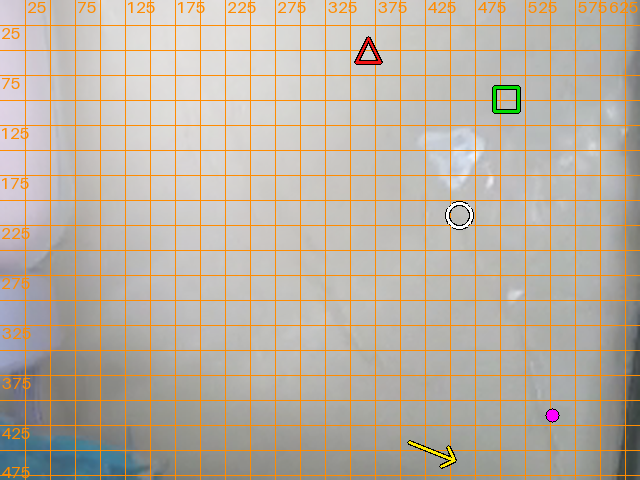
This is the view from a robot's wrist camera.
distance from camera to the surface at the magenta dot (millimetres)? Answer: 296
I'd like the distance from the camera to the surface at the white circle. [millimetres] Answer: 297
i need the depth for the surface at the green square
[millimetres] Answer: 297
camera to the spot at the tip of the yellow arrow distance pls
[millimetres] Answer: 296
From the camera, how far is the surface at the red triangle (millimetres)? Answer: 298
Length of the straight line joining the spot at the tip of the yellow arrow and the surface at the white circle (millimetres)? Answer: 67
